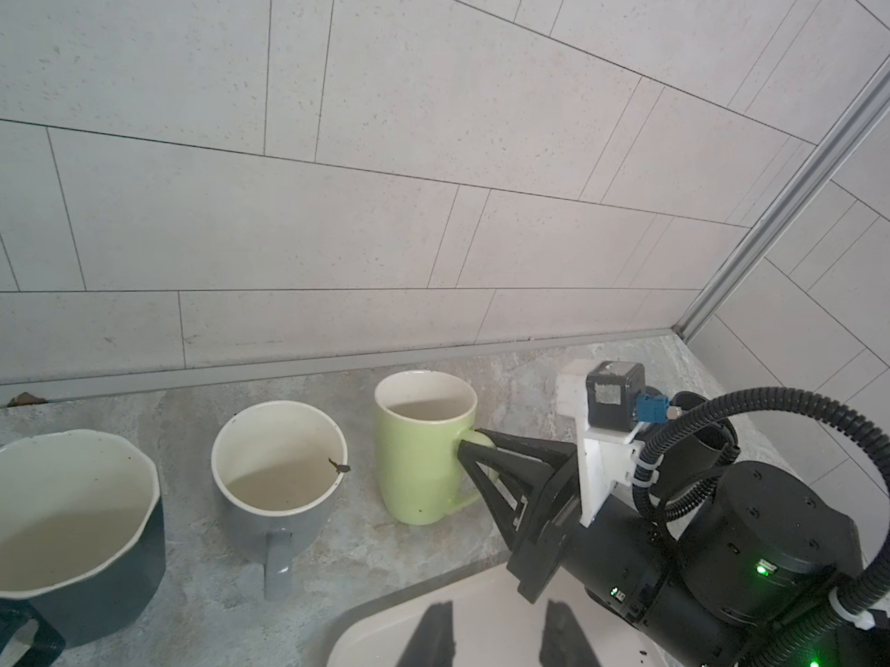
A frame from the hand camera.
Estimate the left/right move needed to align the gripper with the light green mug at (423, 450). In inches, please. Round it.
2 to the left
In gripper-forward terms, how far away is the light green mug at (423, 450) from the tips (inches)? Round it. Number only.
9
Report the distance the dark teal mug at (51, 529) lies ahead of the fingertips along the gripper's heading. In inches, please. Round it. Number only.
5
Side of the dark teal mug at (51, 529) with respect to the end effector: left or right?
left
